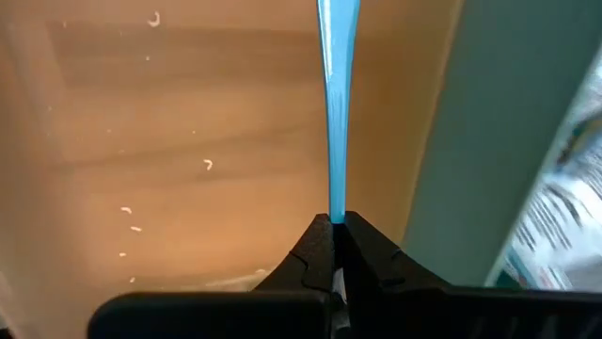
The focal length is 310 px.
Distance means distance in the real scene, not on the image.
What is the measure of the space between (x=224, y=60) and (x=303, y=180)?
9.2cm

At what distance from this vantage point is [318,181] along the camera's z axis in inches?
8.47

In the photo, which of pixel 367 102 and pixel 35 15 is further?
pixel 367 102

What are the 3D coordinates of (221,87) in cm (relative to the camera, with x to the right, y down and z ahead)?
(-4.5, -4.7, 16.8)

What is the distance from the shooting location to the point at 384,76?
191 mm

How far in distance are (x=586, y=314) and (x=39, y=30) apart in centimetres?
19.4

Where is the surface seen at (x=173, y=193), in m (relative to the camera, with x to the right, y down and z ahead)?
(-0.081, 0.013, 0.188)

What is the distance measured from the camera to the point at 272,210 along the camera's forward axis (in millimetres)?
216

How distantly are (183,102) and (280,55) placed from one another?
59 millimetres

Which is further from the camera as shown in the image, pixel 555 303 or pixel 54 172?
pixel 54 172

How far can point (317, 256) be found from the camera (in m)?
0.072

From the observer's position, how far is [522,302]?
0.114 feet

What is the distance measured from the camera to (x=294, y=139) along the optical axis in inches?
7.69

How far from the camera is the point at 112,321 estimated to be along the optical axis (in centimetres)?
3.6

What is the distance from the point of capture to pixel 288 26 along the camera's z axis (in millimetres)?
163

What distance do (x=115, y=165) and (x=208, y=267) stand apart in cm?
9.8
